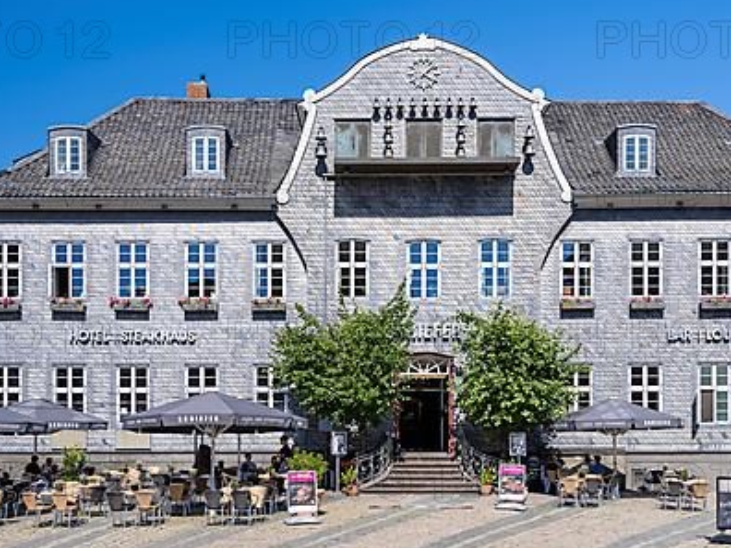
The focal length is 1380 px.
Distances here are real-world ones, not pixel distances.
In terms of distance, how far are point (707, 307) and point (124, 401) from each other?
53.3 feet

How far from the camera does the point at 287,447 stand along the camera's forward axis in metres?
35.1

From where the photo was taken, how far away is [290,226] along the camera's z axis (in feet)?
125

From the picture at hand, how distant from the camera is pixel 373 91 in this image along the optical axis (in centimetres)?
3802

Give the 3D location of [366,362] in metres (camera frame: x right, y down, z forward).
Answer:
(0.02, 2.28, 35.53)

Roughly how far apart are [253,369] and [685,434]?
39.3 ft

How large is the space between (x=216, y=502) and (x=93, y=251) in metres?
12.9

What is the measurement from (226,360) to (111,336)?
10.5 feet

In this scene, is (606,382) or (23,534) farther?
(606,382)

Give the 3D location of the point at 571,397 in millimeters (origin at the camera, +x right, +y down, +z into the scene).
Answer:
(5318, 3196, 35455)

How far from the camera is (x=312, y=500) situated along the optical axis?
27560 millimetres

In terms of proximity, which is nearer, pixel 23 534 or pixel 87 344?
pixel 23 534

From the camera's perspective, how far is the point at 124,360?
38143mm

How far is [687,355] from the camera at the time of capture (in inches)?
1482

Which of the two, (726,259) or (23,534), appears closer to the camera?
(23,534)

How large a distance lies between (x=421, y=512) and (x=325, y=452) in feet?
24.3

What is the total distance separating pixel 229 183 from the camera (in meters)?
38.7

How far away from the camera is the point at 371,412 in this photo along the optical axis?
35768 millimetres

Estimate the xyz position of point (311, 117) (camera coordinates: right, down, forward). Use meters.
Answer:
(-1.50, -4.32, 38.07)

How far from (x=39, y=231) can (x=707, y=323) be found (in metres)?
18.6

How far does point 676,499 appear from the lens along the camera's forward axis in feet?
104
